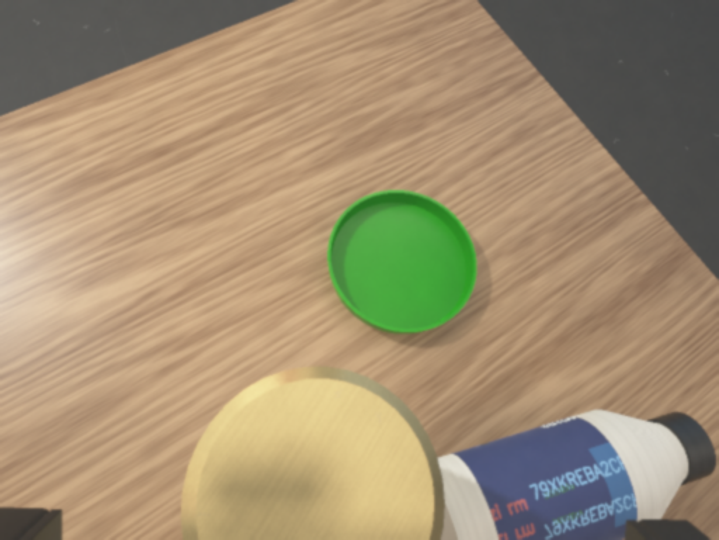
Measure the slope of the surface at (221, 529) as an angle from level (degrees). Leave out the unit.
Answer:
0
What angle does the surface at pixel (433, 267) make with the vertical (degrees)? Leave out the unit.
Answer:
90
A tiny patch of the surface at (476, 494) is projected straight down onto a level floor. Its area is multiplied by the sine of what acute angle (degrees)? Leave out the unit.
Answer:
66
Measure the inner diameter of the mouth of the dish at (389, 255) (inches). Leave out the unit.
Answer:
3
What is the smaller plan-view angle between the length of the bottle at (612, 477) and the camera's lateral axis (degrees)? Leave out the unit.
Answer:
16
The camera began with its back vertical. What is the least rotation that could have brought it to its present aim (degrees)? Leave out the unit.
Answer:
68
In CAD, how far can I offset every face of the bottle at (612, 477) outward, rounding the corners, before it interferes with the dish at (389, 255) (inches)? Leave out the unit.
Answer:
2
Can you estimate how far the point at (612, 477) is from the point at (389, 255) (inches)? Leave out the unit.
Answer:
6
